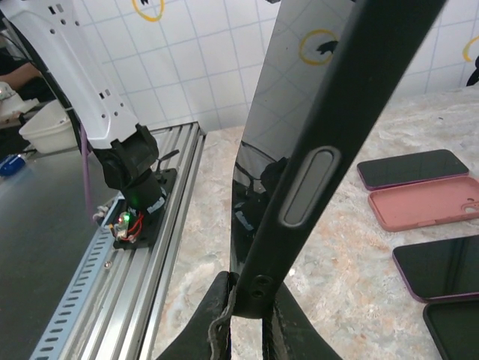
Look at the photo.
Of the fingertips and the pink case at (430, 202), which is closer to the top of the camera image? the pink case at (430, 202)
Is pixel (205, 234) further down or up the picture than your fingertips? up
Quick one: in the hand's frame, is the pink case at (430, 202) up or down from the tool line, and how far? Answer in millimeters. 129 down
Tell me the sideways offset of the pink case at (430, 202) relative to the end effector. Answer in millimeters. 253 to the right
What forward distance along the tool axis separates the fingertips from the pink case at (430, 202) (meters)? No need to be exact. 0.28
